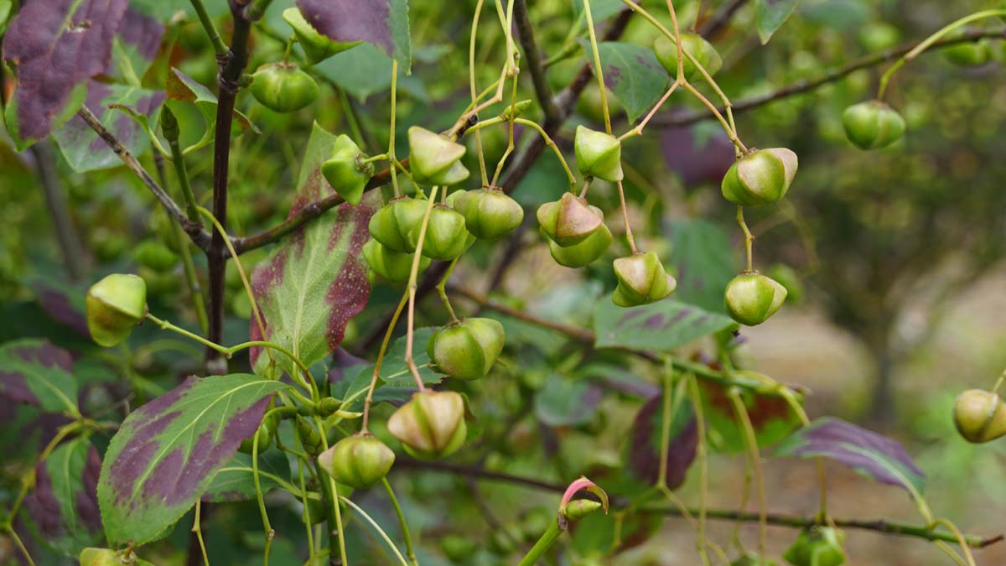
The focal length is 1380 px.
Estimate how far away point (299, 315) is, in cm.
24.2
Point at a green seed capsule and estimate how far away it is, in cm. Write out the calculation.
Location: (431, 424)
Edges: (392, 434), (464, 414)
Span in the image = √((464 − 392)² + (434 − 414)²) = 75 px
Physical span ≈ 1.1 cm
Depth = focal length × physical span ÷ span in the image = 1380 × 1.1 ÷ 75 = 20.2 cm
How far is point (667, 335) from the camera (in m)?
0.307
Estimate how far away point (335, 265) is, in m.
0.239
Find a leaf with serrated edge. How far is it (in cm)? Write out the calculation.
Location: (176, 452)
Edges: (106, 535), (252, 376)
Span in the image = √((252 − 106)² + (535 − 376)²) = 216 px
Physical span ≈ 3.4 cm
Depth = focal length × physical span ÷ span in the image = 1380 × 3.4 ÷ 216 = 21.7 cm
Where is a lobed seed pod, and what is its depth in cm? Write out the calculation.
Location: (759, 176)
Edges: (723, 195), (795, 159)
Span in the image = √((795 − 723)² + (195 − 159)²) = 80 px
Physical span ≈ 1.3 cm
Depth = focal length × physical span ÷ span in the image = 1380 × 1.3 ÷ 80 = 22.4 cm
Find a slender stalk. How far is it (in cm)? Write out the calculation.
Location: (412, 290)
Edges: (416, 385), (433, 185)
Span in the image = √((433 − 416)² + (385 − 185)²) = 201 px
Physical span ≈ 2.9 cm
Depth = focal length × physical span ÷ span in the image = 1380 × 2.9 ÷ 201 = 19.9 cm
